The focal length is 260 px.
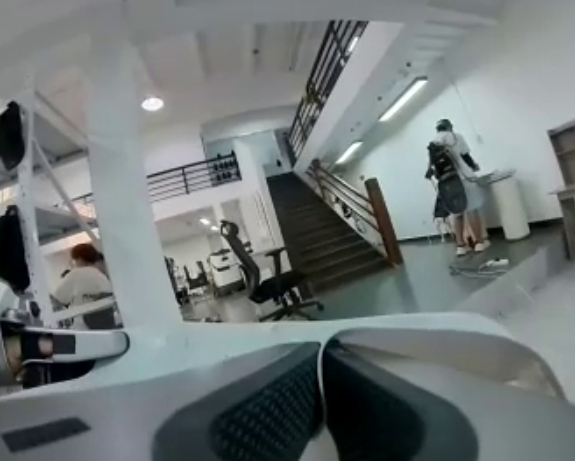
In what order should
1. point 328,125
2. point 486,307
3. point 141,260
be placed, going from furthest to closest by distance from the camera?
1. point 328,125
2. point 486,307
3. point 141,260

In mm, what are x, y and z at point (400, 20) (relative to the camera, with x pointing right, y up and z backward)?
(962, 1888, -1819)

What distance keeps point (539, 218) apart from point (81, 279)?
465.1 centimetres

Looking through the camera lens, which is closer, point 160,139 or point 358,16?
point 358,16

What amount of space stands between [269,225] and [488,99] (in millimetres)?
3207

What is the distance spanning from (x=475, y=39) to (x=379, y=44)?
135.5cm

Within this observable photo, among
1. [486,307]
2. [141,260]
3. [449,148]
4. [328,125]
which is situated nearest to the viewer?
[141,260]

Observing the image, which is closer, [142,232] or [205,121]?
[142,232]

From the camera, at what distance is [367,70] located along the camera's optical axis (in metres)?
2.74

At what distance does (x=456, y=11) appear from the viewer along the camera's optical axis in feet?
5.74

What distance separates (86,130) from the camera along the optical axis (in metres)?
1.27

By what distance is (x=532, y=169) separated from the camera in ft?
7.18

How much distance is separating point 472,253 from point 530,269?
890mm

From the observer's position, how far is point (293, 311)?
250.2 cm

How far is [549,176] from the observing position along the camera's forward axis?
1997mm

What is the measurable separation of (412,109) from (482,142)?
149.0 centimetres

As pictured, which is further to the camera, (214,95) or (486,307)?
(214,95)

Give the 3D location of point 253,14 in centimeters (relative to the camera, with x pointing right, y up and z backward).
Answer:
(-28.9, 152.6, -156.7)

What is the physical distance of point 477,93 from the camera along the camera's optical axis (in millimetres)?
2574

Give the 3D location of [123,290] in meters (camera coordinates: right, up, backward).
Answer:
(-0.806, -0.296, -1.217)

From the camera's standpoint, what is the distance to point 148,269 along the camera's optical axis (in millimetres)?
1275

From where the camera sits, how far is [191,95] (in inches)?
265.23

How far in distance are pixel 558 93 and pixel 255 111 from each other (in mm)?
6717
